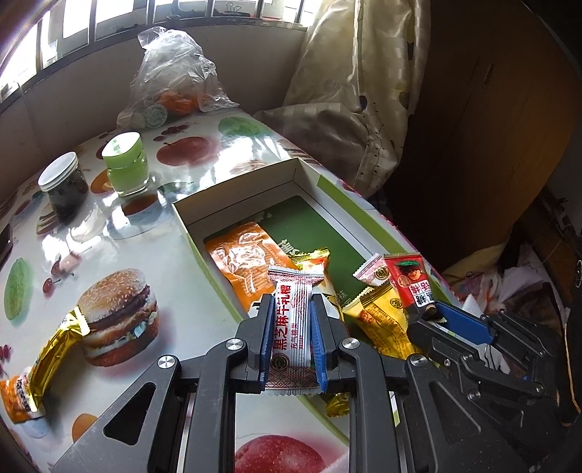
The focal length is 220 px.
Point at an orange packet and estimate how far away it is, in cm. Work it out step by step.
Location: (243, 253)
Opposite edges: (226, 277), (277, 244)
Size in pixels = sqrt((277 - 226)^2 + (277 - 244)^2) = 61 px
Physical size: about 5.1 cm
Distance from the camera = focal length * physical size / size in pixels = 220 * 5.1 / 61 = 18.4 cm
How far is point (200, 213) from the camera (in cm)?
20.3
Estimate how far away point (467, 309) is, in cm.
18.2
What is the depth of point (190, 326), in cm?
15.3
